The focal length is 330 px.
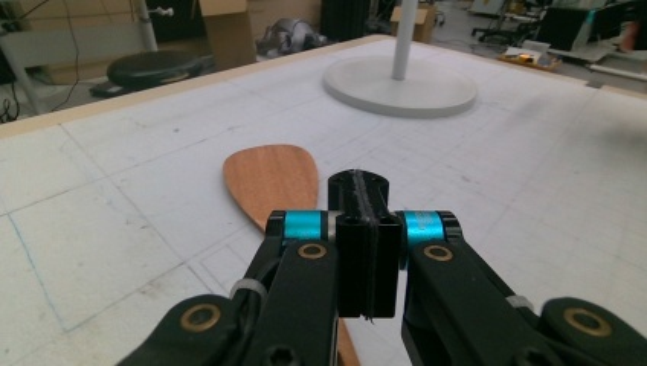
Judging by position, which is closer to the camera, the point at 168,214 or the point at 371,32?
the point at 168,214

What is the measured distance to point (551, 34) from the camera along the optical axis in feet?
9.578

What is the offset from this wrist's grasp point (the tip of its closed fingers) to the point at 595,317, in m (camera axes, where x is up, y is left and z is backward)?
(-0.014, -0.033, 0.062)

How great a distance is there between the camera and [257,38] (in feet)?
9.358

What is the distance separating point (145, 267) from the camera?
0.199 metres

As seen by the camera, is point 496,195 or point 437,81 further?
point 437,81

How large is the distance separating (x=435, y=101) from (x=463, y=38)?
11.570 feet

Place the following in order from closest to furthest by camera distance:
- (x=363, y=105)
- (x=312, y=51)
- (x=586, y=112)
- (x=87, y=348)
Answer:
(x=87, y=348) < (x=363, y=105) < (x=586, y=112) < (x=312, y=51)

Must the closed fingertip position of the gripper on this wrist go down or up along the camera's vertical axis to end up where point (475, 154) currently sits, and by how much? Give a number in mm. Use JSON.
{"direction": "up", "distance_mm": 35}

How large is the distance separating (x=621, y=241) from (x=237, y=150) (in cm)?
31.1

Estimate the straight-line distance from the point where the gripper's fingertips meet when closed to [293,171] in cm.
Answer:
16.2

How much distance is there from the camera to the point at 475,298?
5.4cm

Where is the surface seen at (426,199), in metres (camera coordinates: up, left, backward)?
(-0.013, -0.082, -0.263)

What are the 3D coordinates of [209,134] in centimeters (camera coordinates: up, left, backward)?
(4.8, 11.5, -33.3)

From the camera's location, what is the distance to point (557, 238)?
232mm

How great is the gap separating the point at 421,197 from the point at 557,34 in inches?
140.03

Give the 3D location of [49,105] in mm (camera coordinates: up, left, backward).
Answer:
(405, 1441, -1726)

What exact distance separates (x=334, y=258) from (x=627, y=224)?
29.3 centimetres

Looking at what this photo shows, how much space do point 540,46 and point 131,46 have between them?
301.8 centimetres

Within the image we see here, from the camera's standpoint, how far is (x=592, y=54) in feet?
9.669

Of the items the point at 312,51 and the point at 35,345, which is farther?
the point at 312,51

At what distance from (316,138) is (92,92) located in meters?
2.125

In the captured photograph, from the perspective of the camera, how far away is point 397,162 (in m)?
0.304

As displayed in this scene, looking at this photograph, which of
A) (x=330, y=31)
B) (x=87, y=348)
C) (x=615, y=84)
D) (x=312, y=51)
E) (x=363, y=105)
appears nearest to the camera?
(x=87, y=348)

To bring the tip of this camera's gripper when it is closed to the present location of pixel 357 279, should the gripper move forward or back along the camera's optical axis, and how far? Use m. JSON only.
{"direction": "back", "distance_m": 0.041}

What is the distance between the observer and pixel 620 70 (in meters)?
2.656

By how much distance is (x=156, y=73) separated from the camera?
1061mm
